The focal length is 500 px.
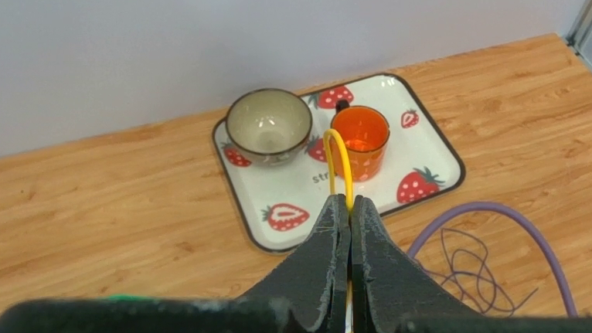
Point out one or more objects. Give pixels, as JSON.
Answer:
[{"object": "yellow cable", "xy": [347, 171]}]

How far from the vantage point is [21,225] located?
74.9cm

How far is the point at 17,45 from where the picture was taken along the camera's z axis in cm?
66.9

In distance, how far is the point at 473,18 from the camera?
0.885m

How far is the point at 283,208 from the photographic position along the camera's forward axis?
0.756 m

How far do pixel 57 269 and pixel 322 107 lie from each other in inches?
18.14

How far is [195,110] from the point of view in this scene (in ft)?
2.822

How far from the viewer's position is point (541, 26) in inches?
38.19

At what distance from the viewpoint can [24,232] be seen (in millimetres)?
743

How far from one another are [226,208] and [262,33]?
0.271m

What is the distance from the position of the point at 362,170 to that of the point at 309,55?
8.81 inches

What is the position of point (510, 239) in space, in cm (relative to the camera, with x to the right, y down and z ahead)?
(32.1, 10.9, 72.4)

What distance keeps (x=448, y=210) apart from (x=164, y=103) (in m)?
0.479

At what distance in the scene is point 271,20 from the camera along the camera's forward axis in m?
0.757

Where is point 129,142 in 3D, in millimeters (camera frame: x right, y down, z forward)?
(-263, -39, 834)

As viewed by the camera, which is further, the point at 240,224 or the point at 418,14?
the point at 418,14

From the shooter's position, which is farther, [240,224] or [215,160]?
[215,160]

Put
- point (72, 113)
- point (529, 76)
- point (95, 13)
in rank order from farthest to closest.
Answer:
point (529, 76) → point (72, 113) → point (95, 13)
